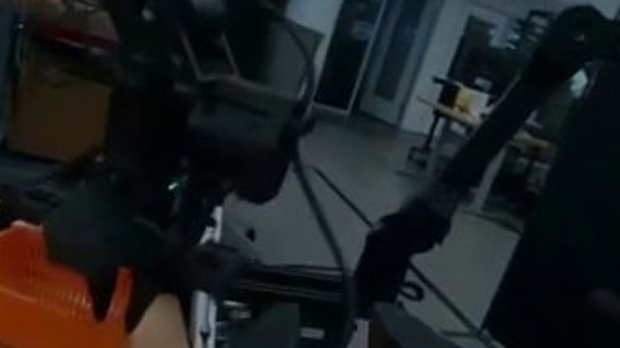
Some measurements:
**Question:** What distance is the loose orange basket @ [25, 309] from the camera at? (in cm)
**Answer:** 47.7

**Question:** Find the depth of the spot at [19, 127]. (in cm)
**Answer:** 240.6

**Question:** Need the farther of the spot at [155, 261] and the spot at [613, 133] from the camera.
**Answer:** spot at [613, 133]

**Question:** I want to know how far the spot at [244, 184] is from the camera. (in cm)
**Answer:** 41.0

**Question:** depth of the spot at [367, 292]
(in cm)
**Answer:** 79.6

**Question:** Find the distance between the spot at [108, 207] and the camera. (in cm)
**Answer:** 40.7

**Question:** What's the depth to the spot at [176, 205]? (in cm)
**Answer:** 41.4

